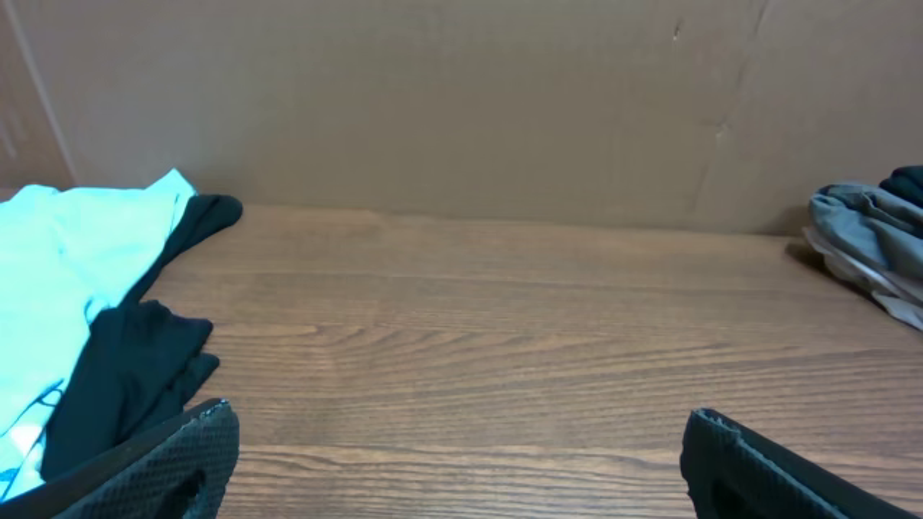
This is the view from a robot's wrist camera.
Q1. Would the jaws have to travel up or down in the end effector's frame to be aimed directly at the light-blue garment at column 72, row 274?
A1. down

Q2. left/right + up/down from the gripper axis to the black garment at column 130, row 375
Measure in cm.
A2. left: 21.0 cm, down: 12.3 cm

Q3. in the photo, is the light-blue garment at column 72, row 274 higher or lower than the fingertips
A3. higher

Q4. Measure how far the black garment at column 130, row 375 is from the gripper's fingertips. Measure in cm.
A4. 29.2 cm

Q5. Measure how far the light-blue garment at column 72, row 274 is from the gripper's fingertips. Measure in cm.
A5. 41.0 cm

